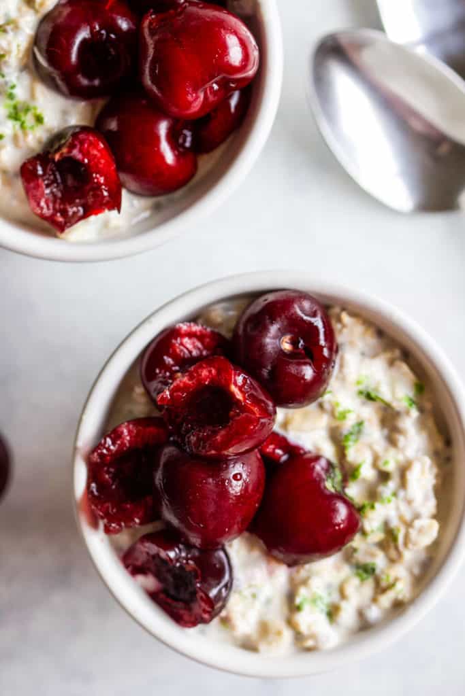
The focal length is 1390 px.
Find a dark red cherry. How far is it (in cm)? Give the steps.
Position in the image: (124, 474)
Edges: (109, 532), (140, 418)
Apparent span = √((140 − 109)² + (532 − 418)²) = 118 px
Actual span ≈ 2.5 cm
Depth = focal length × actual span ÷ apparent span = 1390 × 2.5 ÷ 118 = 29.4 cm
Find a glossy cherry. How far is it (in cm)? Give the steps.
Position in the image: (218, 409)
Edges: (161, 394), (272, 426)
Apparent span = √((272 − 161)² + (426 − 394)²) = 116 px
Actual span ≈ 2.3 cm
Depth = focal length × actual span ÷ apparent span = 1390 × 2.3 ÷ 116 = 27.6 cm
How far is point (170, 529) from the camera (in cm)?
29.0
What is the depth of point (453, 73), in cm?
33.5
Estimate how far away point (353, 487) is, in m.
0.30
